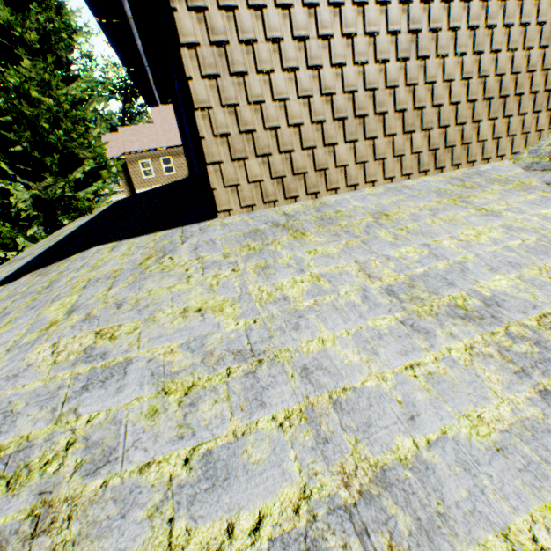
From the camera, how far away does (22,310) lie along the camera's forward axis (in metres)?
3.05

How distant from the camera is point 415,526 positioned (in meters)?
1.13

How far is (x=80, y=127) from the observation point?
40.8 feet

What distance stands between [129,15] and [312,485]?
6.42 m

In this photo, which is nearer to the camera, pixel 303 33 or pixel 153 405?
pixel 153 405

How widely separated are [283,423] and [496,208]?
357cm

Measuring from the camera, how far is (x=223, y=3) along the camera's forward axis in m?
2.91

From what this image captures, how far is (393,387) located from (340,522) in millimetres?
712

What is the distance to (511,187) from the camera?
3825 millimetres

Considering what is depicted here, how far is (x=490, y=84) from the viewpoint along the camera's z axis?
4208mm

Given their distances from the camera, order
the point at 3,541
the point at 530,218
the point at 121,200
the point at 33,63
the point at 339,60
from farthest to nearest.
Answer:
the point at 121,200
the point at 33,63
the point at 339,60
the point at 530,218
the point at 3,541

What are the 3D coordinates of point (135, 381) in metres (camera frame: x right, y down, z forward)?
(-0.88, 0.67, 1.78)

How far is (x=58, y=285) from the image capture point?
3.45 metres

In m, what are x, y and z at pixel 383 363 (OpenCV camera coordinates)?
(0.67, 0.54, 1.75)

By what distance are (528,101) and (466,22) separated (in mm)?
1808

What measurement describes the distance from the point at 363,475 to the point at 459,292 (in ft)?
5.25

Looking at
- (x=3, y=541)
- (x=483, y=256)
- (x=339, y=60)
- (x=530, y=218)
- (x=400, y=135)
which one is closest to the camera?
(x=3, y=541)

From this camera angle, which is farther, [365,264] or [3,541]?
[365,264]

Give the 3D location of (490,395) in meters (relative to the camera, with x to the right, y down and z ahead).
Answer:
(1.17, 0.65, 1.53)

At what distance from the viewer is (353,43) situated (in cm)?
343

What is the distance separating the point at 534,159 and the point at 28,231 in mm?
16550

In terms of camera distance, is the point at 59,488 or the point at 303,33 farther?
the point at 303,33

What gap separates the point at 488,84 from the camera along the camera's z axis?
420cm
